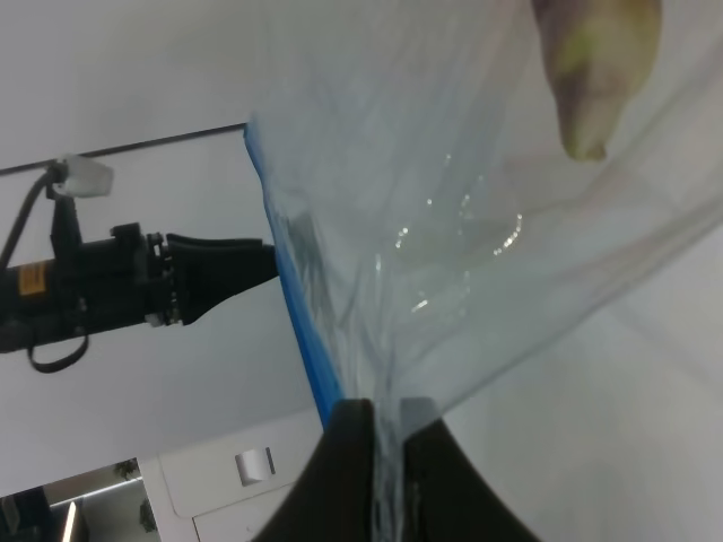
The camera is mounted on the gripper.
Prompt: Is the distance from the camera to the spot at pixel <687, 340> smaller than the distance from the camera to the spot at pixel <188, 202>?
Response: Yep.

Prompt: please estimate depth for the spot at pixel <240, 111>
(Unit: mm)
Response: 771 mm.

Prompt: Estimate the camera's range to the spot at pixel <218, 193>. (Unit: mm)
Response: 814 mm.

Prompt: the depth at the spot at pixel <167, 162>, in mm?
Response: 783 mm.

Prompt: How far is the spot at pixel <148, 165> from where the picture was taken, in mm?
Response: 780 mm.

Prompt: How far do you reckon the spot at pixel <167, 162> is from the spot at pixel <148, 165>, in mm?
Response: 21 mm.

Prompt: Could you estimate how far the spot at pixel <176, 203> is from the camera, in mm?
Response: 806 mm.

